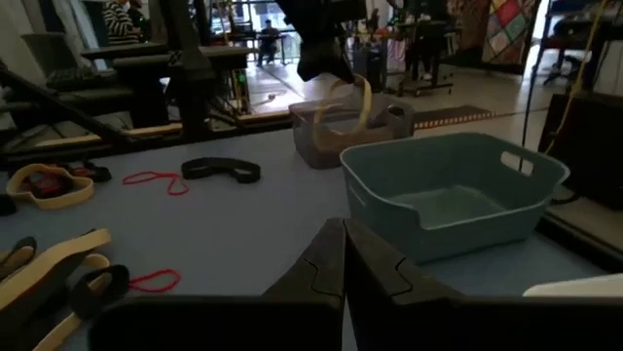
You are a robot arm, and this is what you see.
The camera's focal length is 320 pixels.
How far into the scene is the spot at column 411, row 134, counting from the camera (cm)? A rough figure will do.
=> 59
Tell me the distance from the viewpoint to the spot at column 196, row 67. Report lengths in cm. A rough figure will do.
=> 60
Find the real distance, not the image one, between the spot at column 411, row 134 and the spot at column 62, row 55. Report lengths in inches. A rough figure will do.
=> 147
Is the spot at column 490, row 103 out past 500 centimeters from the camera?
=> no
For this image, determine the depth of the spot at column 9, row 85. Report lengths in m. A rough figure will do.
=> 0.56
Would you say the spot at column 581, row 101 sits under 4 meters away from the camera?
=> yes
